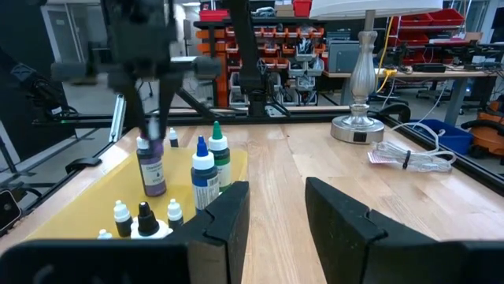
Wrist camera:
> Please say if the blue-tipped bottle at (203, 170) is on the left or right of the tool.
left
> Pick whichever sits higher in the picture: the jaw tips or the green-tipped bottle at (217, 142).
The green-tipped bottle at (217, 142).
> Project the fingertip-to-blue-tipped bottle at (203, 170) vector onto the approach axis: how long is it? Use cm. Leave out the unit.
18.5
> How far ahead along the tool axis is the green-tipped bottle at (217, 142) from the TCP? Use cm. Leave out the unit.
24.4
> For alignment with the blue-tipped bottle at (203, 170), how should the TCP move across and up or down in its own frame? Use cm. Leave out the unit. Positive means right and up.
[-7.2, -8.6]
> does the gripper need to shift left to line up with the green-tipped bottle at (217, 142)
Yes.
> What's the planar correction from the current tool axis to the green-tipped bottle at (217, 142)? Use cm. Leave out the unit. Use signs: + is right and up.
[-6.2, -7.1]
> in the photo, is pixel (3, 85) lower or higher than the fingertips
Higher.
